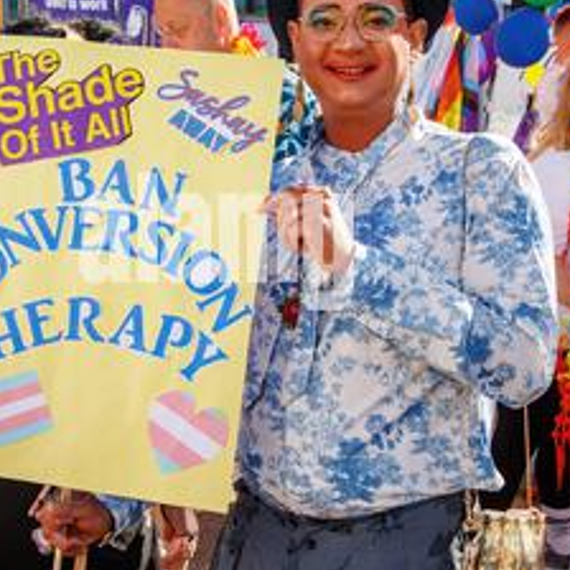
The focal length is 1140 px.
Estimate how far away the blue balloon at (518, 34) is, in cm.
497.7
